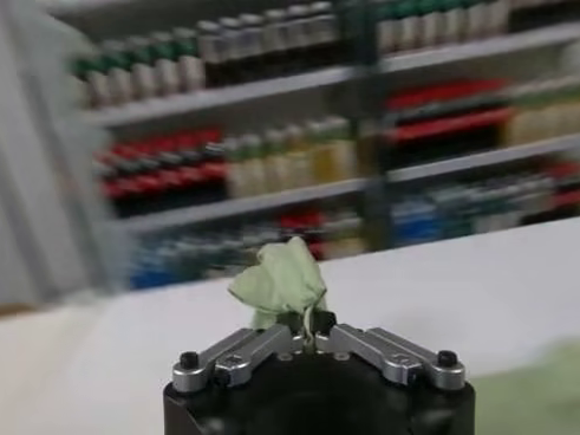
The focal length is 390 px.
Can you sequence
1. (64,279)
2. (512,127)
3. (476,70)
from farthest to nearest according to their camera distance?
(64,279), (476,70), (512,127)

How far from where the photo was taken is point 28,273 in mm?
2021

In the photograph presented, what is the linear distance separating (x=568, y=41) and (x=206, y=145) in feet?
5.01

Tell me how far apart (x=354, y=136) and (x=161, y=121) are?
0.76m

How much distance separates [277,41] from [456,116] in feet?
2.15

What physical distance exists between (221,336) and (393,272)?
27.0 cm

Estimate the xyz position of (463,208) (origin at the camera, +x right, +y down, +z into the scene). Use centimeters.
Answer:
(62.7, -3.1, 142.1)

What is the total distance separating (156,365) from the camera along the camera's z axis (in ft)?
1.54

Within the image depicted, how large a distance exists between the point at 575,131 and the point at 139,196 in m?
1.54

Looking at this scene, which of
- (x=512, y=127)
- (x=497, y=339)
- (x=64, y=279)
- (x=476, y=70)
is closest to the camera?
(x=497, y=339)

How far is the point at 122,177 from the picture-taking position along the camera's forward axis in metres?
1.29

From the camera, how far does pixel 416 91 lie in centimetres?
141.6

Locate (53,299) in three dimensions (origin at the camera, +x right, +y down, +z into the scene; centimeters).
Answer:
(-129.2, 44.8, 207.9)

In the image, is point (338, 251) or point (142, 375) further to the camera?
point (338, 251)

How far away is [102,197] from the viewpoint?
4.337ft

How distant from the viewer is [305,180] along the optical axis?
1.35 metres

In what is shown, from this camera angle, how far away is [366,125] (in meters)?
1.22

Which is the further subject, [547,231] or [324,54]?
[324,54]

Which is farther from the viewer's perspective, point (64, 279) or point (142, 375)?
point (64, 279)

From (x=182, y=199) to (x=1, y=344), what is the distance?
813mm

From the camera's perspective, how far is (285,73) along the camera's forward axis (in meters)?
1.27

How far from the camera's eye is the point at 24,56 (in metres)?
1.05

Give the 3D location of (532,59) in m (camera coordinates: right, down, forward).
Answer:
(1.002, -0.652, 1.633)
